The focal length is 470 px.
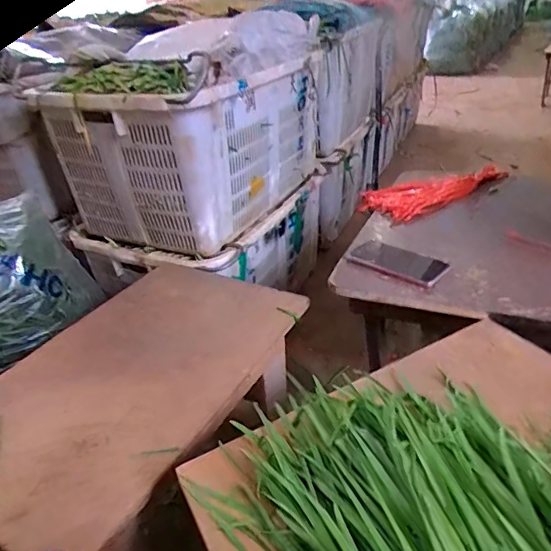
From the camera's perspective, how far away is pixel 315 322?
4.606 feet

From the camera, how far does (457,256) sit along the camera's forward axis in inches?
32.34

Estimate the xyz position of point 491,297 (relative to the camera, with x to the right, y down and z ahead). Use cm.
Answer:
(32.8, 3.3, 70.8)

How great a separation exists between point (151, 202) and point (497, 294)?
74.7cm

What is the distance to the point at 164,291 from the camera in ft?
3.046

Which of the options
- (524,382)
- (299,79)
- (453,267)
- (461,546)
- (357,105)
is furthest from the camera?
(357,105)

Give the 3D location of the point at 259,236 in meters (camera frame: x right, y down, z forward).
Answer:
(-0.039, -0.096, 1.152)

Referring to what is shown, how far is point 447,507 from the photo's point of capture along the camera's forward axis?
381mm

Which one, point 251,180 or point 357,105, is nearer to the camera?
point 251,180

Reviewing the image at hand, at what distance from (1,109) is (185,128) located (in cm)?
56.0

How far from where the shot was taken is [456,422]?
1.609 ft

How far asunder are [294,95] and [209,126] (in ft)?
1.197

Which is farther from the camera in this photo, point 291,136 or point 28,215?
point 291,136

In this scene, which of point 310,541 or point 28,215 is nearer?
point 310,541

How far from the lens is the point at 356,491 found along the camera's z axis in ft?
1.360

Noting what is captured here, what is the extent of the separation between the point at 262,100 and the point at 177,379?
28.20 inches

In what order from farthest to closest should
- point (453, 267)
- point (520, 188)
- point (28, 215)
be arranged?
point (520, 188), point (28, 215), point (453, 267)

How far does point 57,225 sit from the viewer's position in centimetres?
124.7

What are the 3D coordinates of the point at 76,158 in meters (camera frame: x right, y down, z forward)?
(-0.484, -0.284, 1.134)

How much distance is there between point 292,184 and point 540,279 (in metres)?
0.755

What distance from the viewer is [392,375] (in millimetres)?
604

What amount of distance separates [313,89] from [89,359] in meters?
0.977

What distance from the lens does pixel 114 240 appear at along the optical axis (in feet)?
3.677
